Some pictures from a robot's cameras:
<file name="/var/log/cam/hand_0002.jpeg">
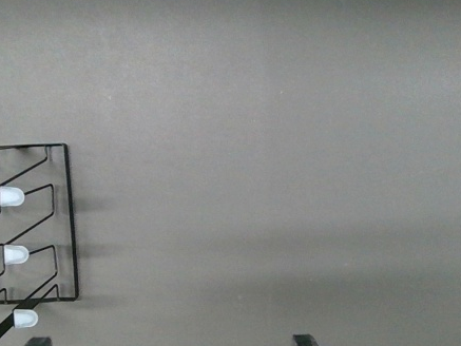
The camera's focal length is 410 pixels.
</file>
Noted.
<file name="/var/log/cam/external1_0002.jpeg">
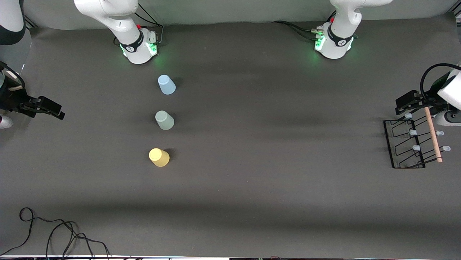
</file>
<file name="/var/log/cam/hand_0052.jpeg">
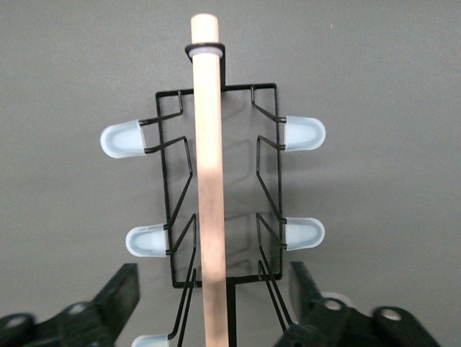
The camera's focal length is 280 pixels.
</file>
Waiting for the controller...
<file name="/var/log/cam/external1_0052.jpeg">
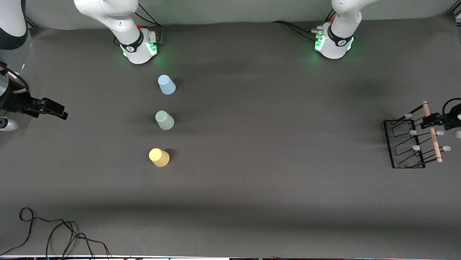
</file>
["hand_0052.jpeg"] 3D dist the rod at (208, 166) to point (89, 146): 224 mm
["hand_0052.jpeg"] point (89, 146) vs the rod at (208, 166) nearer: The rod at (208, 166)
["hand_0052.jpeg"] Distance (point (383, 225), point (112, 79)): 352 mm
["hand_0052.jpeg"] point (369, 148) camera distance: 319 mm
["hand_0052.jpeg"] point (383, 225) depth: 333 mm
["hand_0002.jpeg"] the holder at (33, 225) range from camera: 553 mm
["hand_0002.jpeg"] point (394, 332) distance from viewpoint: 598 mm
